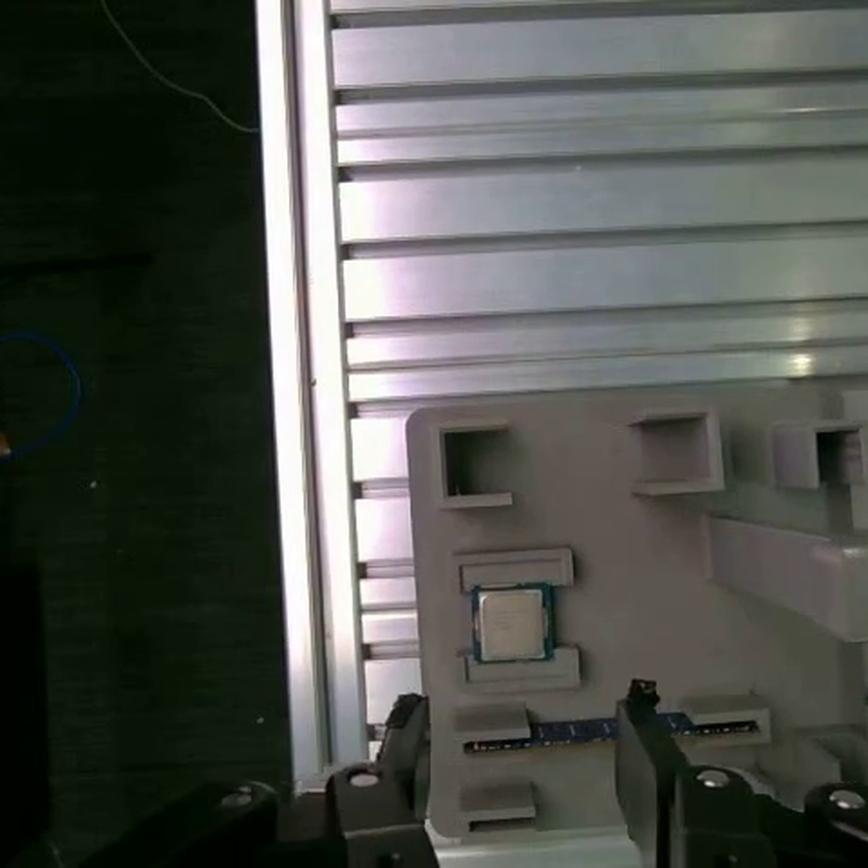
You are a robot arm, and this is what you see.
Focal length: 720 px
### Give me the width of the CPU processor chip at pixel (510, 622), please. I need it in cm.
About 3.7 cm across.

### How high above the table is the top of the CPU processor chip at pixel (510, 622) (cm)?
It reaches 1.7 cm.

